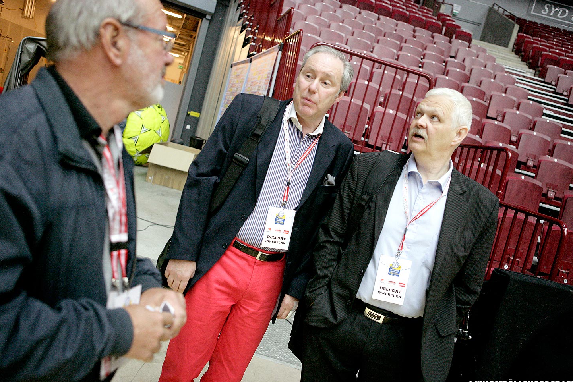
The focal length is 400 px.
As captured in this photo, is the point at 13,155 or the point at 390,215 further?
the point at 390,215

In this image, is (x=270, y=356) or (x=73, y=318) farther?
(x=270, y=356)

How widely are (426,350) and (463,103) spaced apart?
3.13ft

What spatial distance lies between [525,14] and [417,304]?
732 inches

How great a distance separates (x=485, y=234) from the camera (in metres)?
1.57

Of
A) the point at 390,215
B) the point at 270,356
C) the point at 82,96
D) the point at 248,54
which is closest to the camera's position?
the point at 82,96

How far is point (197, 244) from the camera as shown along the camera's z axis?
1.56 metres

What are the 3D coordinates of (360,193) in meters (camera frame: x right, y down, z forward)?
(0.29, 0.01, 1.58)

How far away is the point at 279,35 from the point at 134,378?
3788 mm

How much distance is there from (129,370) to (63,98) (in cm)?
185

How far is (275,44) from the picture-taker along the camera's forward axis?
474 cm

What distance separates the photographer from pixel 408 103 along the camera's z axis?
5.81 metres

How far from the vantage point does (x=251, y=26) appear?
6.69 metres

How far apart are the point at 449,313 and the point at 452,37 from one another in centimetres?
1220

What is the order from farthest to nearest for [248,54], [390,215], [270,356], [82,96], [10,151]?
[248,54]
[270,356]
[390,215]
[82,96]
[10,151]

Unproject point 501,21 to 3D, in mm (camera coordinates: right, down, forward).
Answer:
(7988, -6303, 14918)

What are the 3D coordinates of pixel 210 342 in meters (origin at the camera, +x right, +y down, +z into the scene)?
(-0.31, 0.62, 1.64)

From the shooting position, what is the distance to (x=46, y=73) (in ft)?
2.34

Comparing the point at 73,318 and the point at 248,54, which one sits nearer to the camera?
the point at 73,318

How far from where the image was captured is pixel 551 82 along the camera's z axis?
10451mm

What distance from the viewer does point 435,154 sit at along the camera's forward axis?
157 centimetres

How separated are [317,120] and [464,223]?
0.71 metres

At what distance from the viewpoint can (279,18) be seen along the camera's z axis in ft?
16.2
